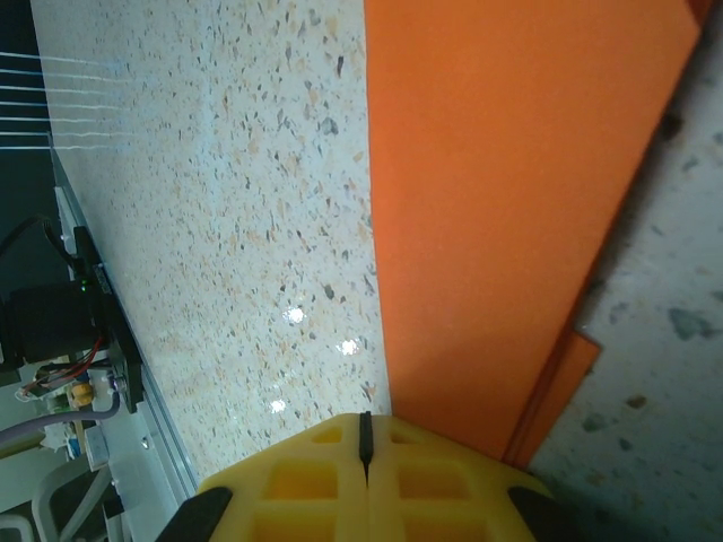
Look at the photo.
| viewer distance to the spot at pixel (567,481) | 0.063 m |
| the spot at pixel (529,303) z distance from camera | 0.062 m |
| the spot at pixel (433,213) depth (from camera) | 0.072 m |
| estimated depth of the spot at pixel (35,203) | 0.600 m |
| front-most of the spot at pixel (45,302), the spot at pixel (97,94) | the spot at pixel (97,94) |
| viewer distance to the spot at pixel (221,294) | 0.162 m |
